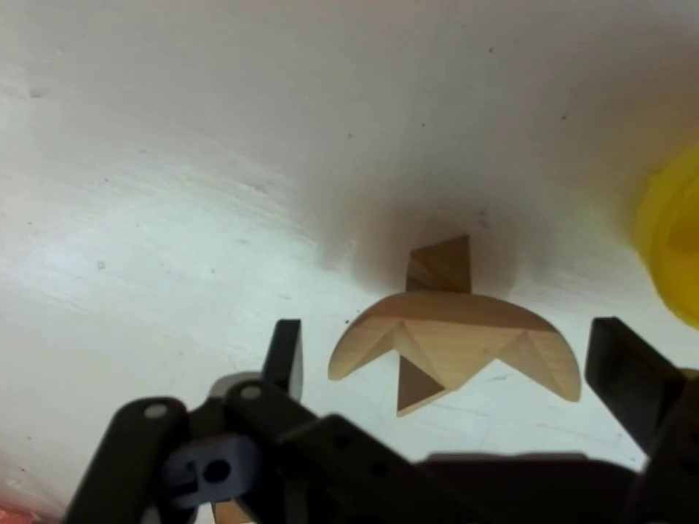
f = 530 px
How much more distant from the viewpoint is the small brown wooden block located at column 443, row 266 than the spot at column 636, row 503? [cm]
Approximately 10.3 centimeters.
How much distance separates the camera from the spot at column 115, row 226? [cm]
Approximately 19.6 centimeters.
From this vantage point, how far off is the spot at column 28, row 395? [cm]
Approximately 23.2 centimeters.
